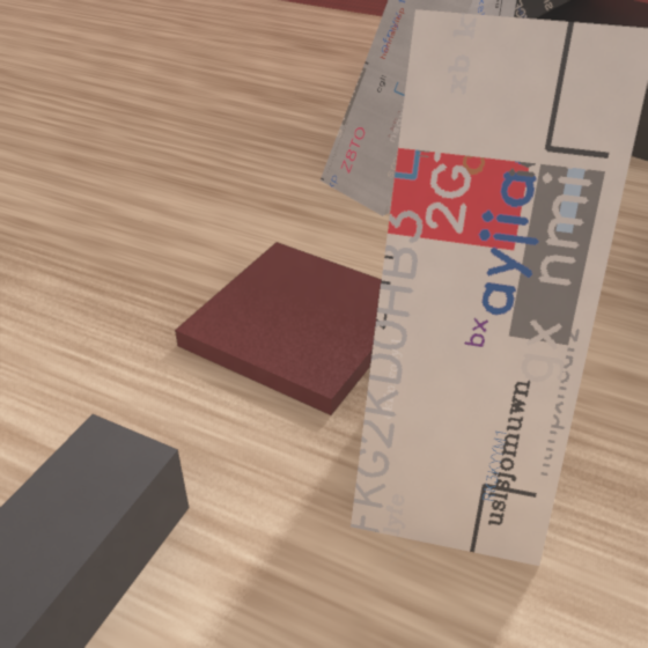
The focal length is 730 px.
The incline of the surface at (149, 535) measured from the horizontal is 90°.
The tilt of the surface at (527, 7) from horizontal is 90°.
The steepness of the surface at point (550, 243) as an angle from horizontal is 67°.
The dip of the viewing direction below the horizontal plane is 41°.
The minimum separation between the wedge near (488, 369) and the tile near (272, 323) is 11 millimeters.
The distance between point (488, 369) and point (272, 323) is 107 millimeters.
